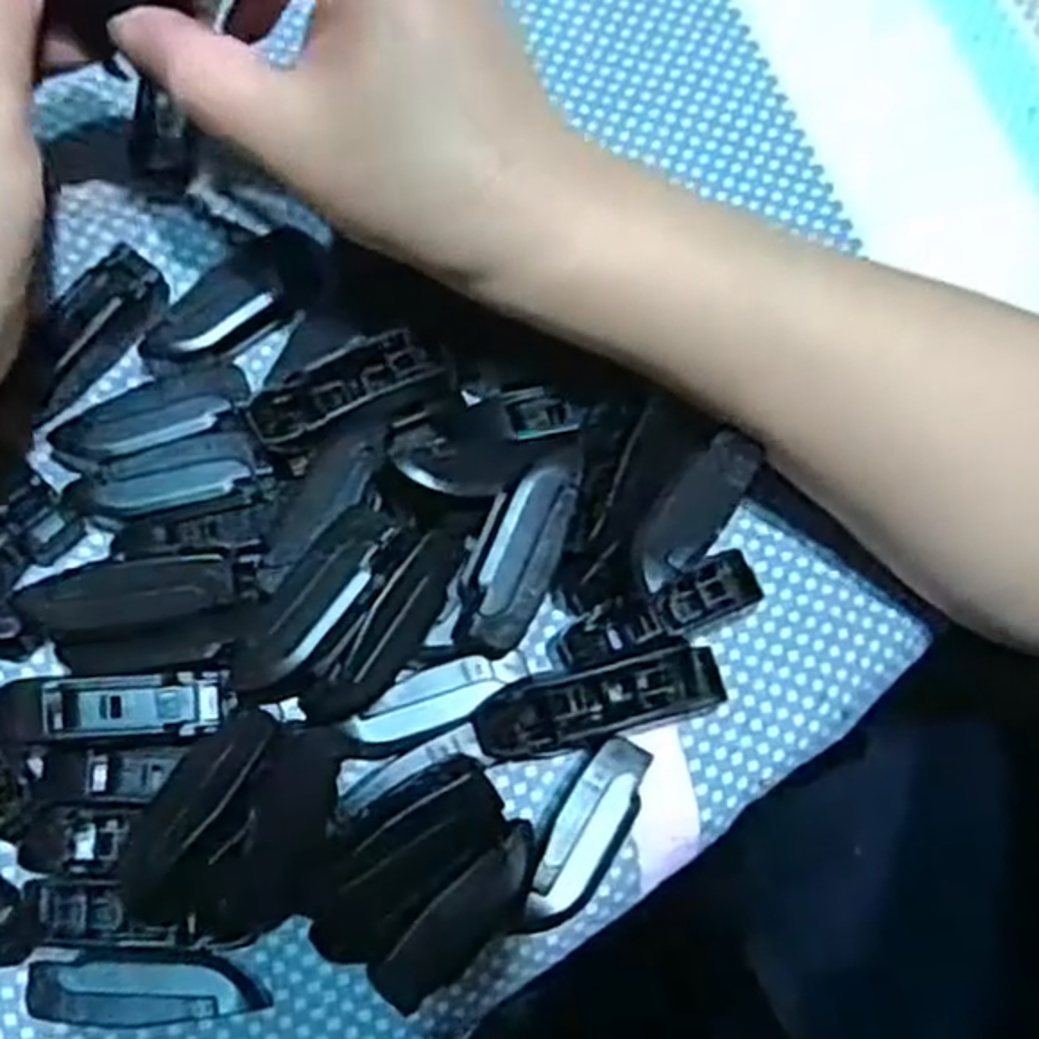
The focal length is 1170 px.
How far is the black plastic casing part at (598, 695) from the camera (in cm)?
29.4
